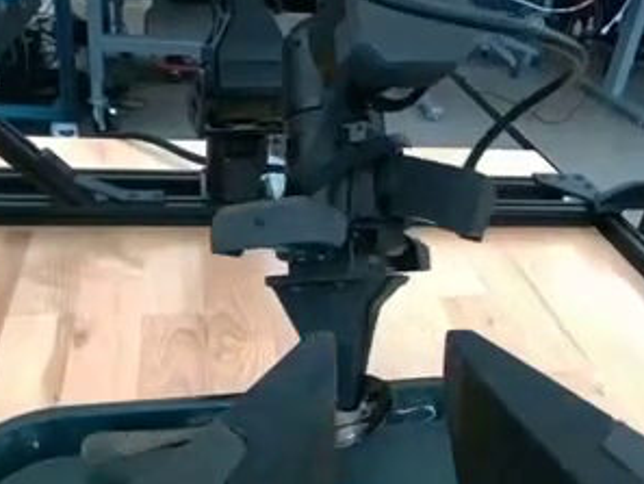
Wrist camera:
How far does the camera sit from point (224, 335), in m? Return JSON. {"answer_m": 0.494}
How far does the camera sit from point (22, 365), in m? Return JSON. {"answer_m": 0.445}
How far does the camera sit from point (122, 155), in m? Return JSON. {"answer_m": 0.705}
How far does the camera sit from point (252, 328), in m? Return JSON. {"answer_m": 0.504}
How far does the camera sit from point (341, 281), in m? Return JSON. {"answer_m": 0.341}
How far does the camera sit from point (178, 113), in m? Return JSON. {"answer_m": 2.882}
